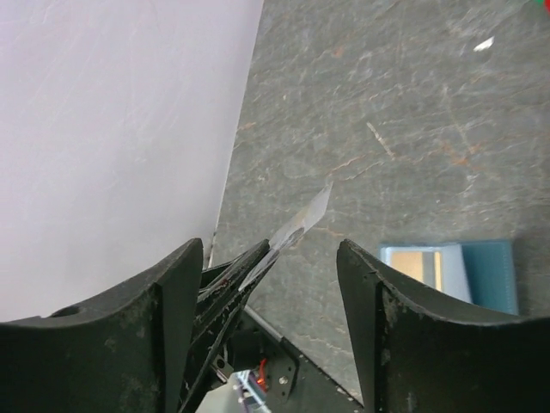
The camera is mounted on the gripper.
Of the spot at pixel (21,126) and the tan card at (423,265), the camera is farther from the spot at pixel (21,126).
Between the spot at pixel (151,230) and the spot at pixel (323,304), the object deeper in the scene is the spot at pixel (151,230).
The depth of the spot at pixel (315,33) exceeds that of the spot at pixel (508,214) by 9.6 inches.
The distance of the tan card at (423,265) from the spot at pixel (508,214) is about 3.6 inches.
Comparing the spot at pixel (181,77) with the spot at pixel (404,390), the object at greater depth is the spot at pixel (181,77).
